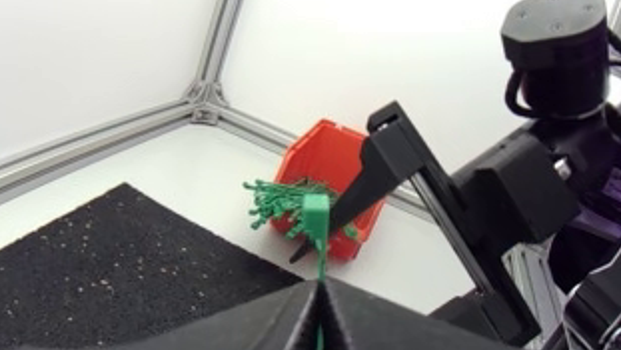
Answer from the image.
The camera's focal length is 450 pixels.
How far apart are the spot at (482, 19) and the spot at (8, 97) in real space, point to point? Reply in plain English. Answer: Around 76.3 cm, point to point.
From where the camera stands, is the spot at (486, 63) or the spot at (150, 319) closer? Reply in plain English. Answer: The spot at (150, 319) is closer to the camera.
Please tell me the depth of the spot at (482, 19) as seen from the camera. Reply in plain English. Answer: Its depth is about 74.2 cm.
